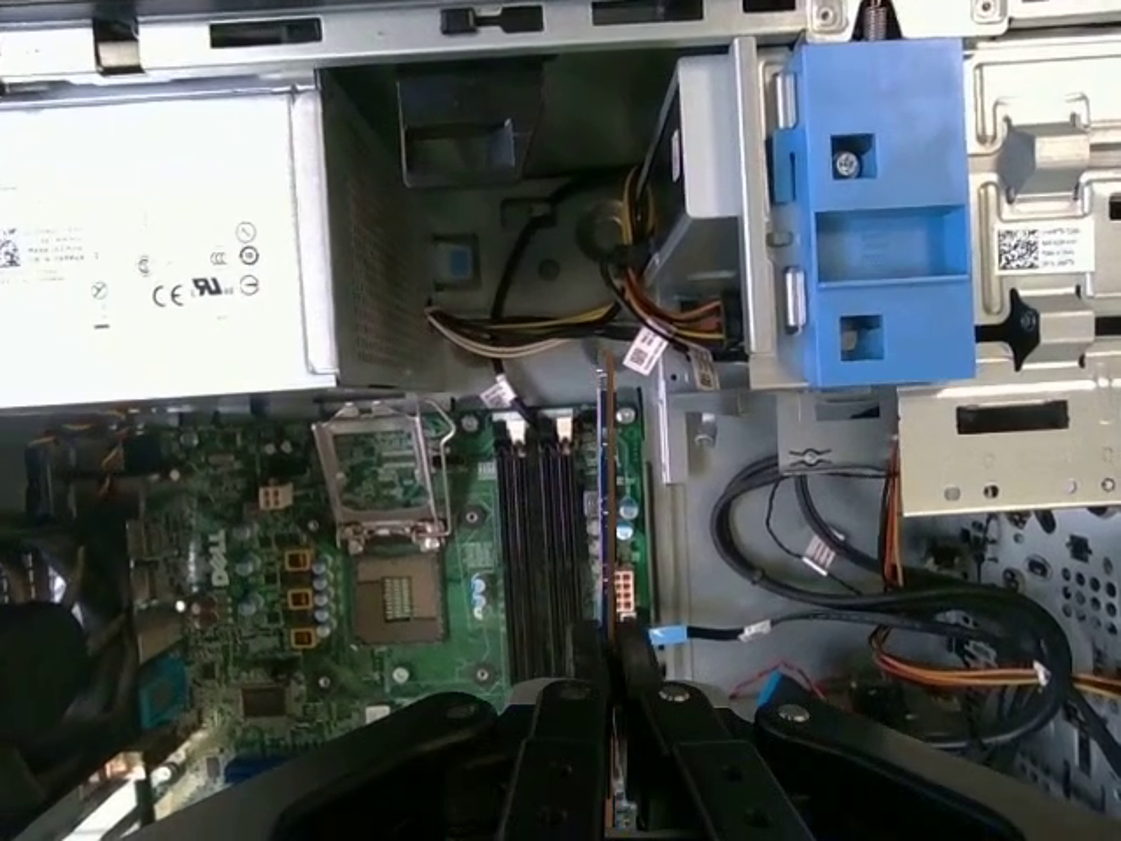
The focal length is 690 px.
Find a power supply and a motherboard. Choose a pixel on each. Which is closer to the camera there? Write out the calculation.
Power supply: at (156, 263), depth ≈ 17.8 cm
Motherboard: at (207, 559), depth ≈ 32.6 cm
Comparison: 17.8 < 32.6
Closer: power supply
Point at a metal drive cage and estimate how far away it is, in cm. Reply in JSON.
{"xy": [1044, 246], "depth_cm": 17.4}
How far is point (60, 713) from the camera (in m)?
0.238
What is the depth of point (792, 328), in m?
0.174
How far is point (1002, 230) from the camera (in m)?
0.174
